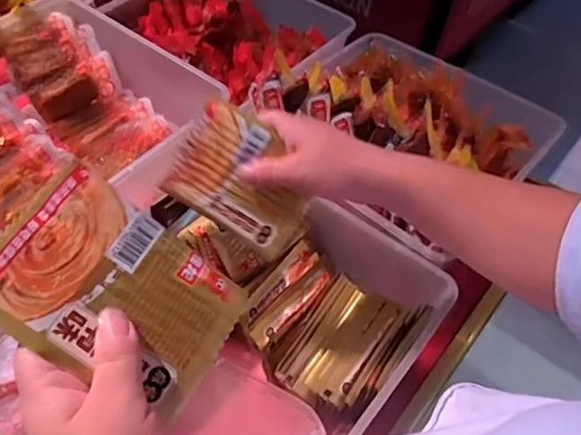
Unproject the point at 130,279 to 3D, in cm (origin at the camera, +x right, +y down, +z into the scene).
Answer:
(-7.7, 3.0, 25.3)

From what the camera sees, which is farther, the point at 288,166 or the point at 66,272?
the point at 288,166

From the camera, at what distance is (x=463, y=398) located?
0.444 meters

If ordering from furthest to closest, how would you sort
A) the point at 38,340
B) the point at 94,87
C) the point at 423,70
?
the point at 423,70
the point at 94,87
the point at 38,340

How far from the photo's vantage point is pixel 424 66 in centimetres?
76.1

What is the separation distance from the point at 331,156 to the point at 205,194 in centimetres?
11.0

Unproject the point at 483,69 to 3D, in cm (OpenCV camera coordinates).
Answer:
(94.4, -72.8, 269.7)

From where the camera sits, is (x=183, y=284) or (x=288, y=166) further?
(x=288, y=166)

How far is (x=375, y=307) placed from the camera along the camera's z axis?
52.5cm

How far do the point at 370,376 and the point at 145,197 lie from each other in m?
0.278

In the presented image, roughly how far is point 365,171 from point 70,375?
0.786 feet

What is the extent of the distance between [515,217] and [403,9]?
183.3 cm

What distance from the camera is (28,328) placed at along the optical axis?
0.742ft

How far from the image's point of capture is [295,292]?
57.1 centimetres

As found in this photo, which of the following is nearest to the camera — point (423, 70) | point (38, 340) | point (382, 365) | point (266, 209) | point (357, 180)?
point (38, 340)

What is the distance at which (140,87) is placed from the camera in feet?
2.170

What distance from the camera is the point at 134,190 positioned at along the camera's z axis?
1.743 ft

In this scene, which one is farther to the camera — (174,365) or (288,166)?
(288,166)

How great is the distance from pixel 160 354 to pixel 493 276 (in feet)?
0.815

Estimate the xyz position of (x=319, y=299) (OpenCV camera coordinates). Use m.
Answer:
(0.030, 0.087, 0.574)

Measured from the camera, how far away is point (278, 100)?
0.618 m

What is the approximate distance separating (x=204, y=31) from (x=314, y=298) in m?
0.460

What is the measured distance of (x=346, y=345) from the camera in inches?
20.00
